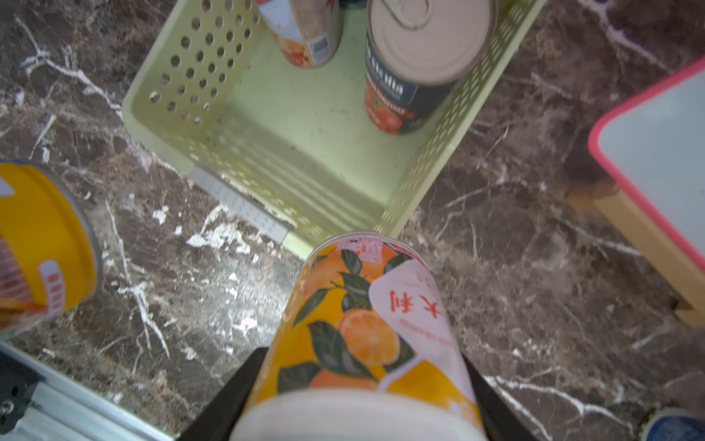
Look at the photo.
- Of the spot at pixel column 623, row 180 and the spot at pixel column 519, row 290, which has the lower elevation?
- the spot at pixel column 519, row 290
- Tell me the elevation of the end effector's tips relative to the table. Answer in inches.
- roughly 6.6 inches
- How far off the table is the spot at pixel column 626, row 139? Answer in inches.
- roughly 2.8 inches
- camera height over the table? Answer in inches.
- roughly 10.2 inches
